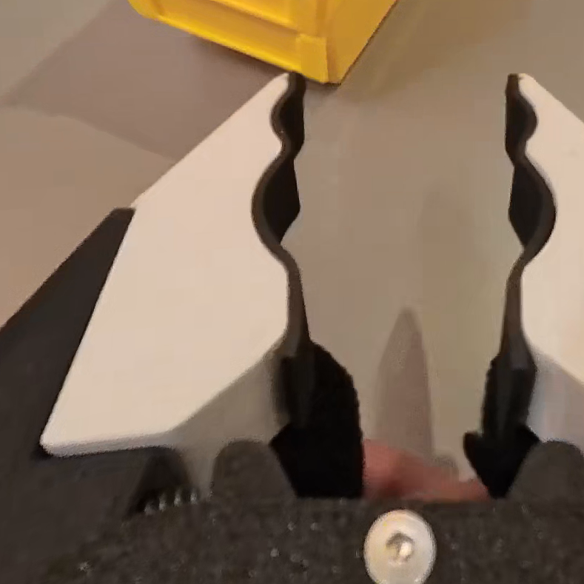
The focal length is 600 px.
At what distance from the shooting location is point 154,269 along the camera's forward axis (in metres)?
0.09

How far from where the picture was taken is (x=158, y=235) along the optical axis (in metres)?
0.09

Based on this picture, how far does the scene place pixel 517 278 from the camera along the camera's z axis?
78 millimetres

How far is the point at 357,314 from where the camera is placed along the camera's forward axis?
223mm

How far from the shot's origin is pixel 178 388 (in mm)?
75

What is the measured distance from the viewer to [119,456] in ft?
0.23

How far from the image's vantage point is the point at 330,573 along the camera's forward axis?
0.06 meters

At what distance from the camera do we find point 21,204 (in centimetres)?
26.2

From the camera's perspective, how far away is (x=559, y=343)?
0.07 metres
